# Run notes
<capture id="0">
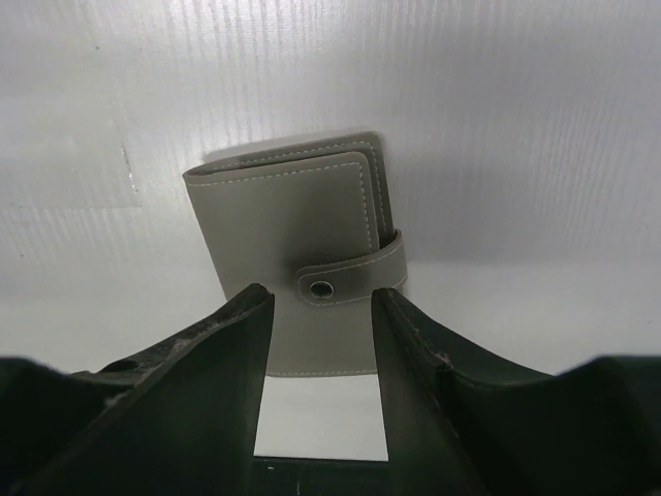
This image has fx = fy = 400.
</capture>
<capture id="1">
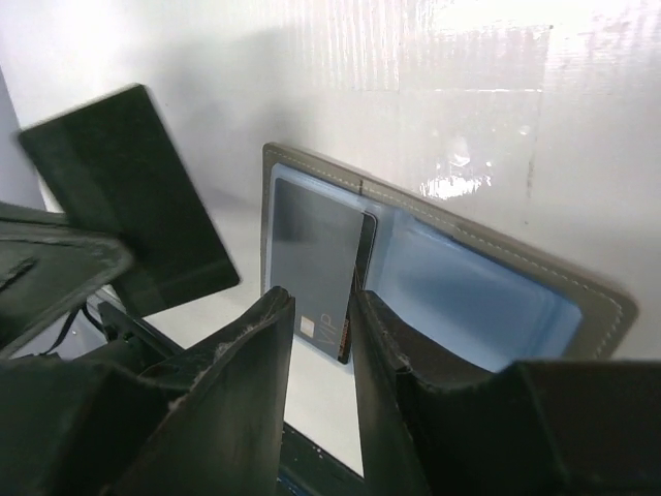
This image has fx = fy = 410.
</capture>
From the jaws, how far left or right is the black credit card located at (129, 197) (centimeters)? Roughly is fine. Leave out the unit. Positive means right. -7
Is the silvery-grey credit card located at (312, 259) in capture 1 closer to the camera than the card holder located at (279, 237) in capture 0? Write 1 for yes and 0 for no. 0
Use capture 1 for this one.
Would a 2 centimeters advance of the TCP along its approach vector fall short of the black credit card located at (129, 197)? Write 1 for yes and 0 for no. 1
